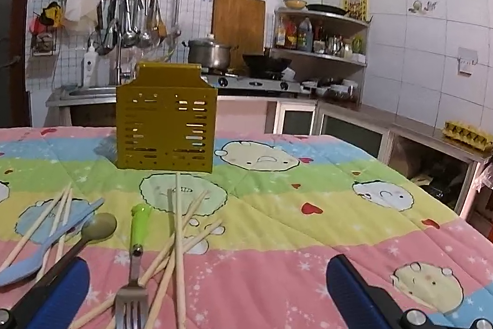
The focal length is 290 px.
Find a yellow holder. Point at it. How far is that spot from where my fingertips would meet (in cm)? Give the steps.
Where the fingertips would meet: pixel (208, 251), depth ≈ 12.9 cm
Yellow holder: pixel (167, 109), depth ≈ 41.0 cm
Forward = object depth - fingertip depth = 41.0 - 12.9 = 28.1 cm
Right of the fingertips ≈ -5.7 cm
Down from the fingertips ≈ -12.8 cm
Distance = √(forward² + right² + down²) = √(28.1² + (-5.7)² + (-12.8)²) = 31.4 cm
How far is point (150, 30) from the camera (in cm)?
156.4
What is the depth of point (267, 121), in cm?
161.1
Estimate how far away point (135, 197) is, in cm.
34.5
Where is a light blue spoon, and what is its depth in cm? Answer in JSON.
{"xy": [22, 269], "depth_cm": 19.5}
